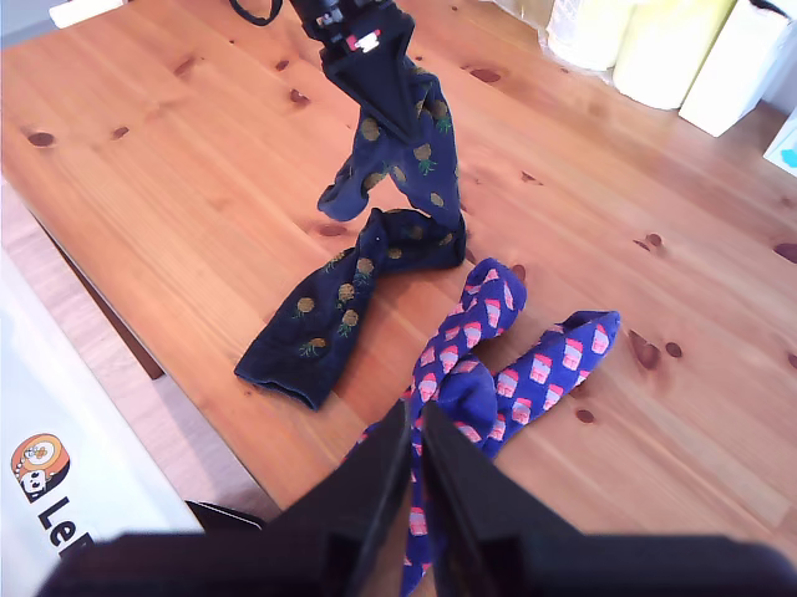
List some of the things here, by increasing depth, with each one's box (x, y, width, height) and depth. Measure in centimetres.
white box: [0, 250, 202, 347], 39.8 cm
white box: [679, 0, 118, 137], 60.8 cm
yellow paper roll: [613, 0, 120, 109], 64.6 cm

